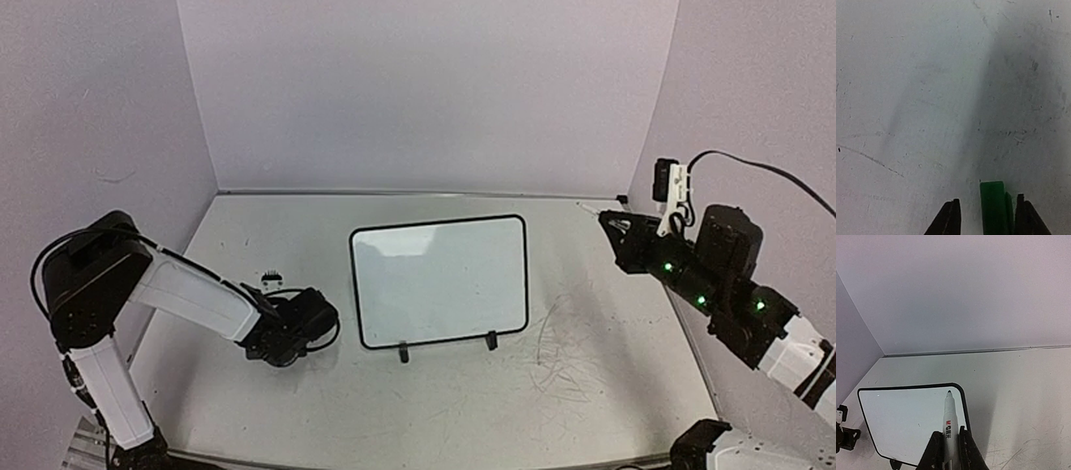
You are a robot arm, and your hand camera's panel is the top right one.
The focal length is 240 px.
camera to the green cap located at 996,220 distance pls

93mm

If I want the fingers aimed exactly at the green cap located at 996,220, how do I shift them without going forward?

right by 2mm, down by 4mm

